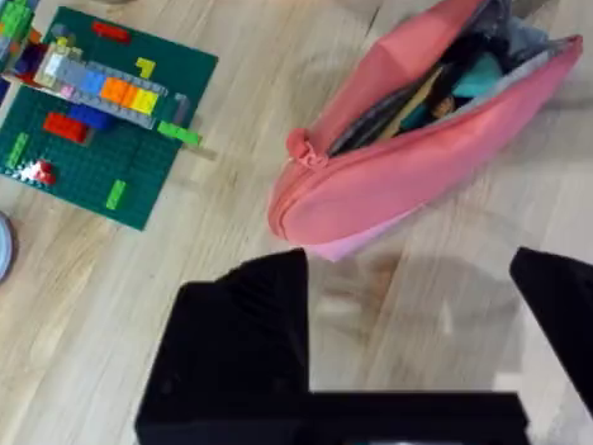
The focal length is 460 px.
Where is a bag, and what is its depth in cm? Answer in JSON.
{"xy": [355, 181], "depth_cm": 27.9}
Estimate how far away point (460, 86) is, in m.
0.329
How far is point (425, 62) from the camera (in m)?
0.293
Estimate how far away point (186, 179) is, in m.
0.380
